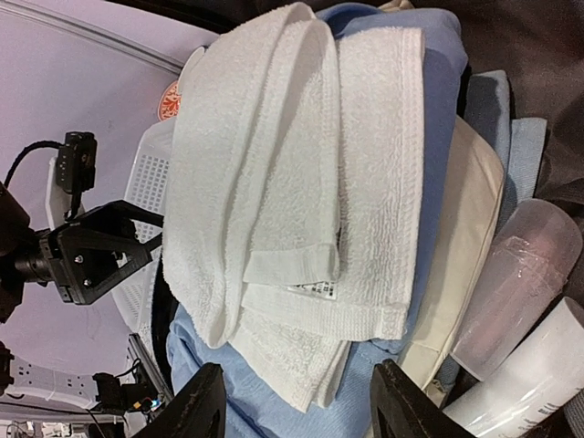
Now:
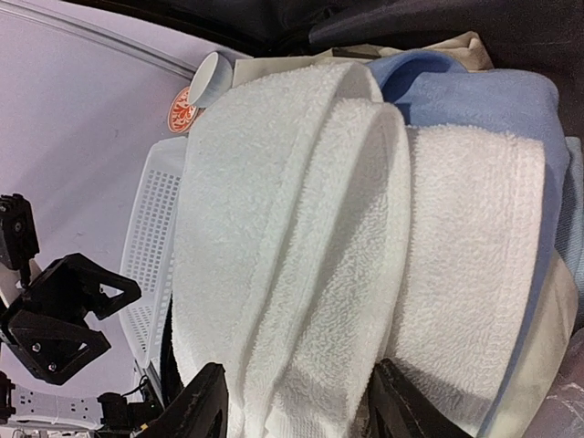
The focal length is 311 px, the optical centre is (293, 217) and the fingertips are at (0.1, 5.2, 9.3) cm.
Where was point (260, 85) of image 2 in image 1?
[239, 28]
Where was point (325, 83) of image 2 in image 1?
[280, 16]
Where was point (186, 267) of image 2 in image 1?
[182, 170]
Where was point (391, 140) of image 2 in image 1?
[323, 41]
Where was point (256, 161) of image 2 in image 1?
[236, 70]
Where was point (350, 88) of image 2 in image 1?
[297, 17]
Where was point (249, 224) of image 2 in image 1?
[231, 110]
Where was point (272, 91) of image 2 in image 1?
[247, 29]
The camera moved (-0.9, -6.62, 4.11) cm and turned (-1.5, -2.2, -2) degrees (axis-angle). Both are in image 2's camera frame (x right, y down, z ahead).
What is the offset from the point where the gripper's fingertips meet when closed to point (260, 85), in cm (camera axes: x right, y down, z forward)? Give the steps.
Same point in image 1: (239, 28)
Lens distortion: too large to triangulate
Depth ≈ 13.1 cm
Right of the camera ≈ -1.5 cm
Down from the camera ≈ -5.9 cm
Offset = (right, down, depth) − fingertips = (-1.5, -5.9, 13.1) − (0.1, 5.2, 9.3) = (-1.6, -11.1, 3.8) cm
Between the fingers? no
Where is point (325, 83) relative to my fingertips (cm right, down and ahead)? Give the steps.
Same point in image 1: (280, 16)
Lens distortion: too large to triangulate
Depth ≈ 10.1 cm
Right of the camera ≈ 1.1 cm
Down from the camera ≈ -4.7 cm
Offset = (right, down, depth) − fingertips = (1.1, -4.7, 10.1) − (0.1, 5.2, 9.3) = (1.0, -9.9, 0.8) cm
Between the fingers? no
